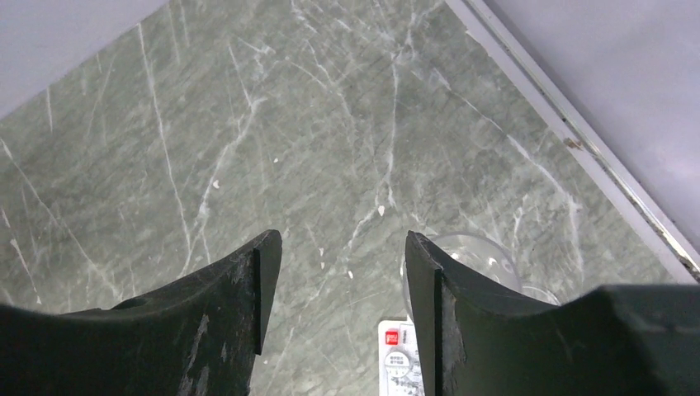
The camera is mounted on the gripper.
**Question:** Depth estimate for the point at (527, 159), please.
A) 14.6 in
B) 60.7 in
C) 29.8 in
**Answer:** A) 14.6 in

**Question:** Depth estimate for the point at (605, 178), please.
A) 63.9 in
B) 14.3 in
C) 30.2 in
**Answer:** B) 14.3 in

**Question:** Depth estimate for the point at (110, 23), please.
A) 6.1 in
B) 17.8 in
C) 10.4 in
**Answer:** B) 17.8 in

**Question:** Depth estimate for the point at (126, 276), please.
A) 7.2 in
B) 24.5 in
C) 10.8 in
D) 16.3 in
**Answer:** D) 16.3 in

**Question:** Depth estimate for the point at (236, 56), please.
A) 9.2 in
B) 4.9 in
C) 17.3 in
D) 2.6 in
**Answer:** C) 17.3 in

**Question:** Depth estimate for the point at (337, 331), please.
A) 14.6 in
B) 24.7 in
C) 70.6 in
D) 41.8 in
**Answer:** A) 14.6 in

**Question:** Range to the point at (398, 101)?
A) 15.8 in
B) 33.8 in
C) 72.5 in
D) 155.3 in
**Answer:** A) 15.8 in

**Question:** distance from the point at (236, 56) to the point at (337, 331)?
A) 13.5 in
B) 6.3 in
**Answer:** A) 13.5 in

